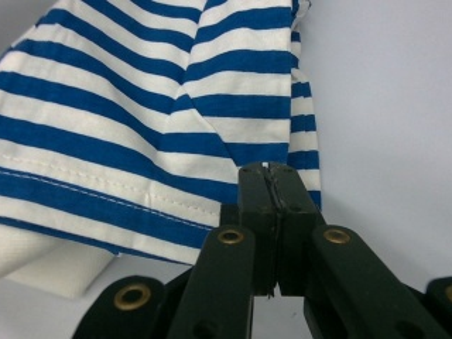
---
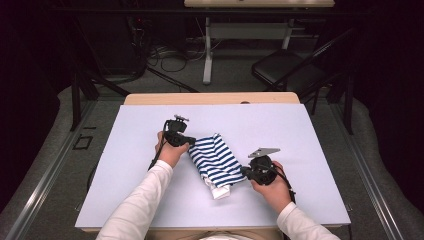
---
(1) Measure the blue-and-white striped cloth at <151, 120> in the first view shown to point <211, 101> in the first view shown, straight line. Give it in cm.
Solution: approximately 2.7cm
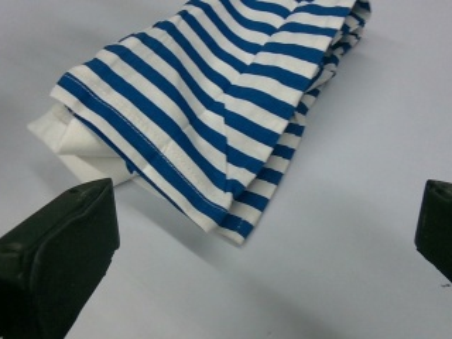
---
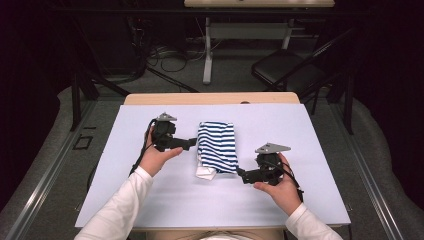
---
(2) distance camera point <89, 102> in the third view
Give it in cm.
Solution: approximately 17.2cm
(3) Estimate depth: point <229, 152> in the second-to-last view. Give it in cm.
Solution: approximately 18.2cm
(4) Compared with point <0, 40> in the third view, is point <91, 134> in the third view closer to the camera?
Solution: yes
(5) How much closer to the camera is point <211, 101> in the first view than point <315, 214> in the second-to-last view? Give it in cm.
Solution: 3.7cm
